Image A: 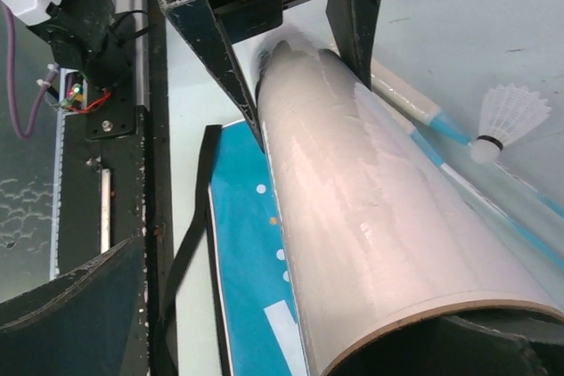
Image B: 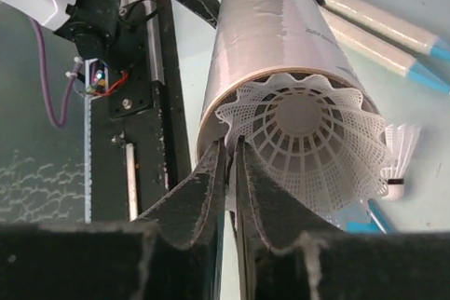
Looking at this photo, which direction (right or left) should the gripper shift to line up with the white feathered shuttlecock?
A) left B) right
B)
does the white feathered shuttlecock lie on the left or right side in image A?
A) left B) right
B)
